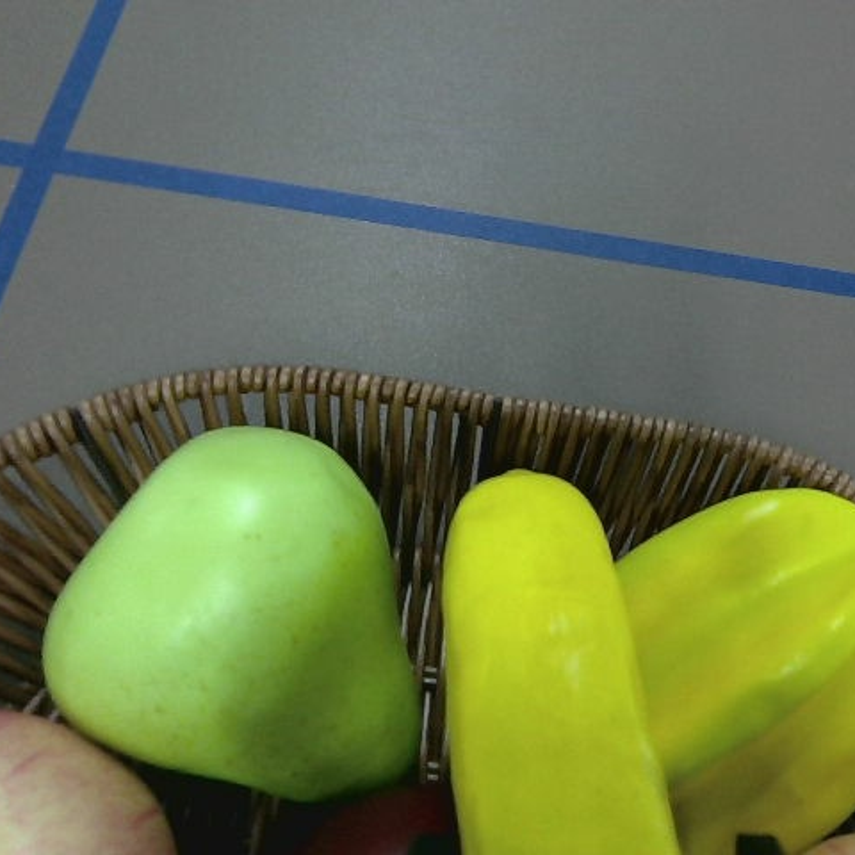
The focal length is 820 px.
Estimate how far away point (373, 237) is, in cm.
27.5
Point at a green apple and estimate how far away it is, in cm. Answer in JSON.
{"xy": [223, 642], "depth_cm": 15.6}
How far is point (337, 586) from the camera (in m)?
0.166
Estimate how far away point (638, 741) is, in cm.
12.9
